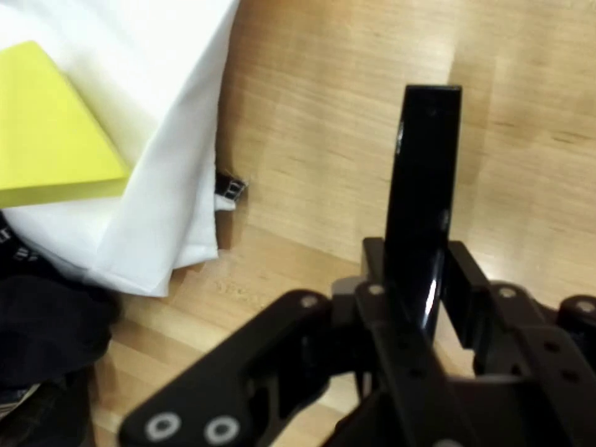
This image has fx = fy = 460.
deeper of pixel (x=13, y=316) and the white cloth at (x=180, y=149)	pixel (x=13, y=316)
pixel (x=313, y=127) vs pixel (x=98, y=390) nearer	pixel (x=313, y=127)
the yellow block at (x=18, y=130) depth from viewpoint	207mm
